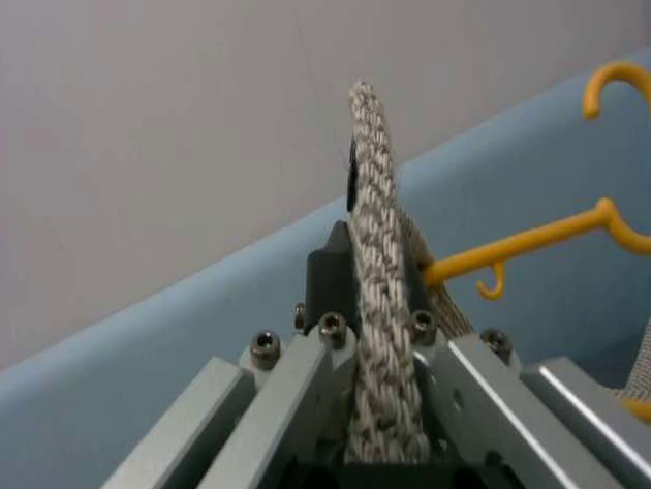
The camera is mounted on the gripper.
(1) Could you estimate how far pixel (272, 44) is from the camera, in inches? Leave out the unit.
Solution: 26.8
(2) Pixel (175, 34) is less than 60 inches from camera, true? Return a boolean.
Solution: true
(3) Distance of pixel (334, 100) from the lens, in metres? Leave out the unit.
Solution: 0.708
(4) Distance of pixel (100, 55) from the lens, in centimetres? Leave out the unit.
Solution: 64.4
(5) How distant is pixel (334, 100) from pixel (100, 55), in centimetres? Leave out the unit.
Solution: 46.7
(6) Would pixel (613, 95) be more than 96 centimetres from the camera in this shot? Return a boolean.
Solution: false
